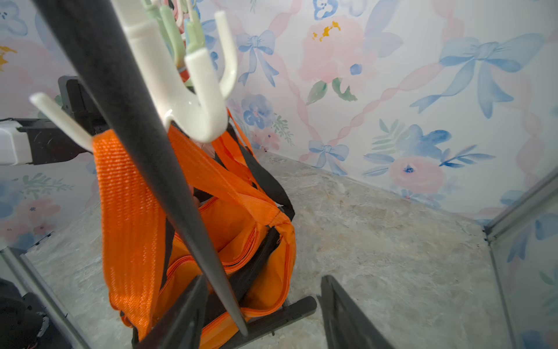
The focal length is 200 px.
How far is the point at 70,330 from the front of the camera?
41.2 cm

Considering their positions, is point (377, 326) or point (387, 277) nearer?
point (377, 326)

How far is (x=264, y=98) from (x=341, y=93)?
0.910 feet

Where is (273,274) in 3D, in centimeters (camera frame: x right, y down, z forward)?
(1.1, 14.7, 30.8)

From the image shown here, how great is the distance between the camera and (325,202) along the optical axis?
63.8cm

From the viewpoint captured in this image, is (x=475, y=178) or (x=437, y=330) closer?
(x=437, y=330)

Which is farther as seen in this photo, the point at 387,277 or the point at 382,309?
the point at 387,277

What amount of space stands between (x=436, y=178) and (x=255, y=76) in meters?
0.649

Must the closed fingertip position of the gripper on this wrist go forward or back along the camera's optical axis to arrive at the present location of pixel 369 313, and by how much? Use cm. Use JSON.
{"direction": "forward", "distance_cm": 33.3}

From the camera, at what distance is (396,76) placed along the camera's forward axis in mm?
496

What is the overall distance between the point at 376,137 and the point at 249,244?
0.512m

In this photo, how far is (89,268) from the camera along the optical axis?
1.670 ft

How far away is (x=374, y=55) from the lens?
1.620ft

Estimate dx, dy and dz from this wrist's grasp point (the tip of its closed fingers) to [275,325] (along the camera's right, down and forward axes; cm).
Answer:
(1.8, 24.2, 31.2)

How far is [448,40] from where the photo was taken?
417 mm

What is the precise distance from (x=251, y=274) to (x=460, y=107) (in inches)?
23.38

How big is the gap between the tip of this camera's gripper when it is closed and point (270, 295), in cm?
23.8

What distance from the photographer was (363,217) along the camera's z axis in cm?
59.7

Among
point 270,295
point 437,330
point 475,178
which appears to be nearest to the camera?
point 270,295

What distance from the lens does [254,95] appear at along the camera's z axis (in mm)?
740

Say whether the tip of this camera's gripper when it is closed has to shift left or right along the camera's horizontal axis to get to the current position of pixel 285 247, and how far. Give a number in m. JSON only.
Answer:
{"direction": "right", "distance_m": 0.026}

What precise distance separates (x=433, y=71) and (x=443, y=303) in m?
0.494

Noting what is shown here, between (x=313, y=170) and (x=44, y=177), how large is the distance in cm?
84.6

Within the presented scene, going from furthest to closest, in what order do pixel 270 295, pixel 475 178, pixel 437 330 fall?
pixel 475 178, pixel 437 330, pixel 270 295

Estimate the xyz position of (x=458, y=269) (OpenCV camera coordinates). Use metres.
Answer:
(0.480, 0.220, 0.488)

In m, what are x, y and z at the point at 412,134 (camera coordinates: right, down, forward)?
(0.411, -0.106, 0.548)

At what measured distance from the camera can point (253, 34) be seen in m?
0.613
